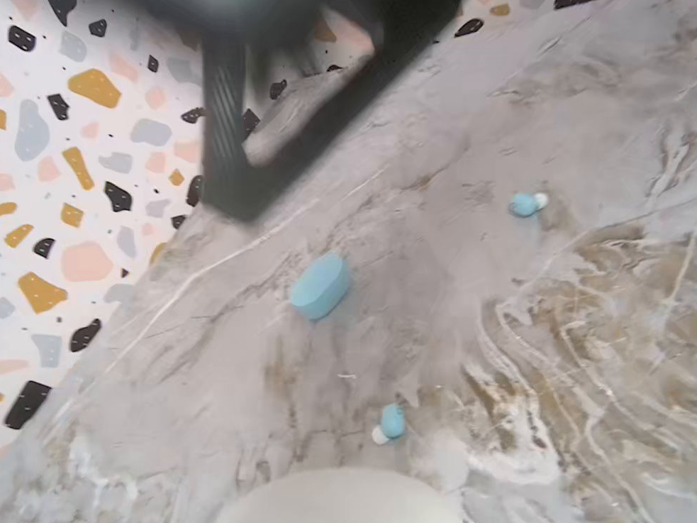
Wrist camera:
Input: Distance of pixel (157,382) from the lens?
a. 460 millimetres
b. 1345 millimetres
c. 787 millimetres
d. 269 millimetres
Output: a.
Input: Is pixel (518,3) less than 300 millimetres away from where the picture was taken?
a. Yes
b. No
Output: b.
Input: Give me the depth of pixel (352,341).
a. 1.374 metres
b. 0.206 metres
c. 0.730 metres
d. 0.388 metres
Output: d.
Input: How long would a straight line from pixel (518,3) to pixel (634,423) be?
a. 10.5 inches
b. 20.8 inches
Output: b.
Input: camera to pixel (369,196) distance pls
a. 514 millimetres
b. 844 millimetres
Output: a.
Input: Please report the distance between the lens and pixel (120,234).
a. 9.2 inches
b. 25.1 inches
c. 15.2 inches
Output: b.
